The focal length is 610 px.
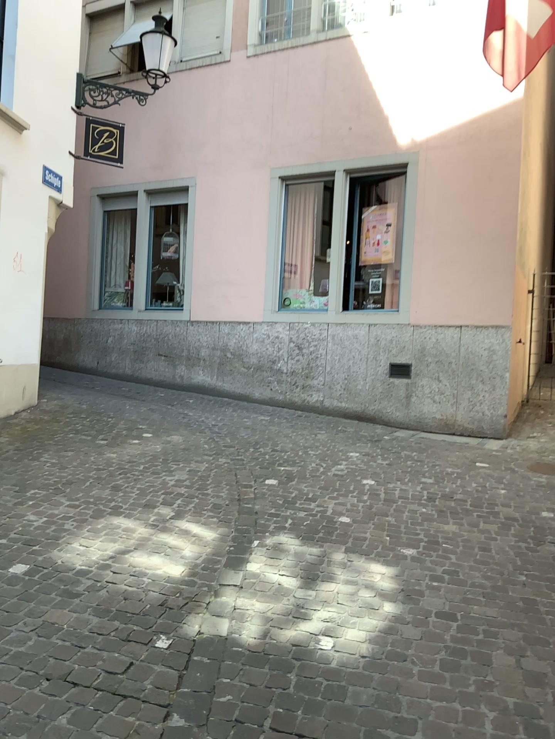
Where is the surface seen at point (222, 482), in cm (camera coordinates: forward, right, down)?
(458, -42, 86)

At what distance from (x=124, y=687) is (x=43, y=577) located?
0.98 meters

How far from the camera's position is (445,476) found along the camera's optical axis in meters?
4.97

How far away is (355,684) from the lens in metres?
2.21

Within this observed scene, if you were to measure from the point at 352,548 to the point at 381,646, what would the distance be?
3.34 feet

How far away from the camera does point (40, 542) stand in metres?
3.32

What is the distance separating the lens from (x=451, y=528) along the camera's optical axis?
12.6ft

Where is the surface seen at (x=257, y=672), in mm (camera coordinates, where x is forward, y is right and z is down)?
(2270, -79, 1133)

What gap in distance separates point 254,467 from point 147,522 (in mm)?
1420

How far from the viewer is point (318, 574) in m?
3.13

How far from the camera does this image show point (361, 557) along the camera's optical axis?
337cm

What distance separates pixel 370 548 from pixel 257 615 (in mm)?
1016

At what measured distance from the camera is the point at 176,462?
4.98 meters

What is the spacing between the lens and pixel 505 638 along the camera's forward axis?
257 centimetres

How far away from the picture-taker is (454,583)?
3.09 m

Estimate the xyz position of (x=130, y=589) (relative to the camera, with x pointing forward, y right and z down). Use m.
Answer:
(2.86, -0.69, 1.04)
